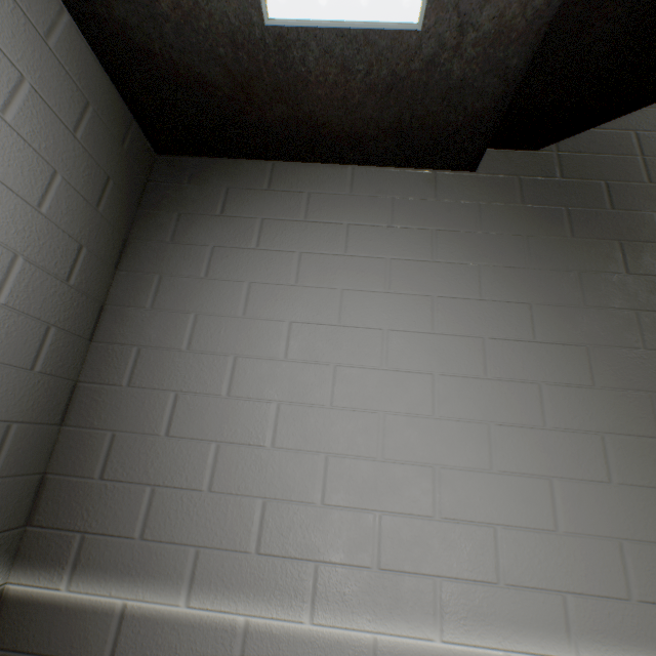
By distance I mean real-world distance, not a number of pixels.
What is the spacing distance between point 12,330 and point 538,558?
183 centimetres

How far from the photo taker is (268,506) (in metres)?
1.14

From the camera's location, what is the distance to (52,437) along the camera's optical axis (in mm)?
1208

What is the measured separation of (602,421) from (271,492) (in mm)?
1226

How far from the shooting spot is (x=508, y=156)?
1.62m

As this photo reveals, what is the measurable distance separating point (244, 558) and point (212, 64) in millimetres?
1778

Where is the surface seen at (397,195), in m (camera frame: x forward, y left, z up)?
(1.56, -0.33, 0.63)

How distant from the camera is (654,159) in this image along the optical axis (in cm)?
159

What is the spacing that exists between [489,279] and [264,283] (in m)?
0.96

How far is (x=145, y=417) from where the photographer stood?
125 centimetres

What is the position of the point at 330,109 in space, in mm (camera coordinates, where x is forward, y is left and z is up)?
(1366, -11, 912)

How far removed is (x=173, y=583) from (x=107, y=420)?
61 centimetres

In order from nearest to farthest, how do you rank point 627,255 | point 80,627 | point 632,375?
point 80,627, point 632,375, point 627,255

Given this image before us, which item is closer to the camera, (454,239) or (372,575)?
(372,575)

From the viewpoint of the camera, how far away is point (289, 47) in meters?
1.17

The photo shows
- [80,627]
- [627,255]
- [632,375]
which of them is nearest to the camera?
[80,627]

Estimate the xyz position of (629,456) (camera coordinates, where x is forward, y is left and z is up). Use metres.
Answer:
(1.16, -1.07, -0.45)

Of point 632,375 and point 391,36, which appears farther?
point 632,375

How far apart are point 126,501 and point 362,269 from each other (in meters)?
1.25

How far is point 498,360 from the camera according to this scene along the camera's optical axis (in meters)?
1.29

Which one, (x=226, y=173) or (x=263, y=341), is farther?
(x=226, y=173)

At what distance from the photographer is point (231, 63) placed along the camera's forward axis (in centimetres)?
123

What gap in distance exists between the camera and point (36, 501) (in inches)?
45.7
